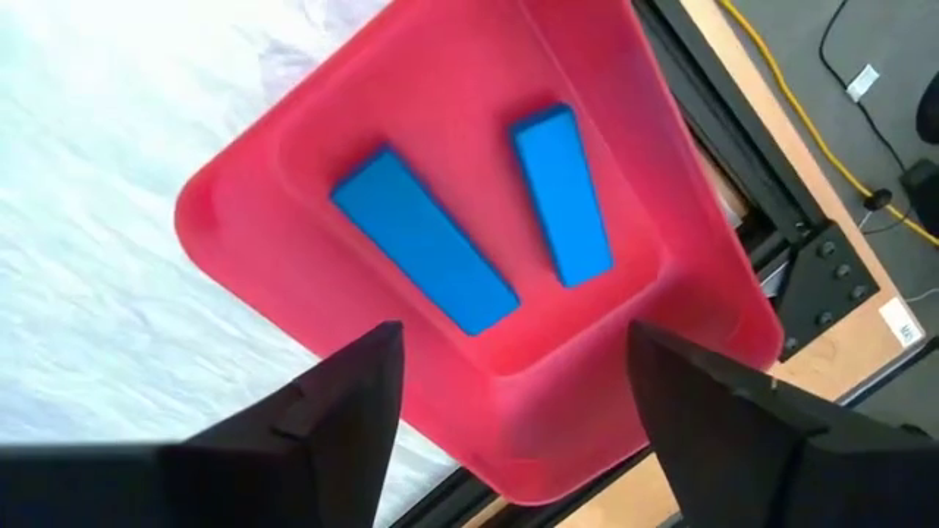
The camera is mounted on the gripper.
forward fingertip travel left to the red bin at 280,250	6.0 centimeters
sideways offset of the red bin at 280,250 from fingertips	7.6 centimeters to the left
